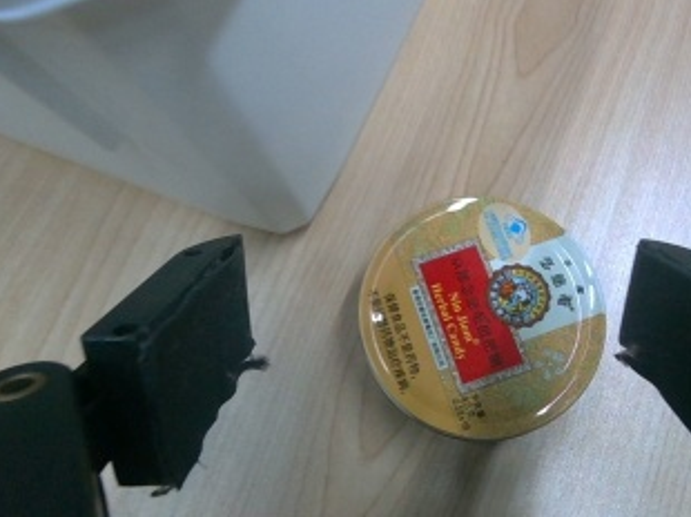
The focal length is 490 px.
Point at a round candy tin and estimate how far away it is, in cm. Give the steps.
Pixel: (484, 319)
Opposite edges: (428, 213), (535, 426)
Size in the image = sqrt((535 - 428)**2 + (426 - 213)**2) = 238 px
Real size ~ 6.6 cm
Depth = focal length * real size / size in the image = 490 * 6.6 / 238 = 13.6 cm
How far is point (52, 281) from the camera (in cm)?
17.5
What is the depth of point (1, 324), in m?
0.172
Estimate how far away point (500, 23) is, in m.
0.191
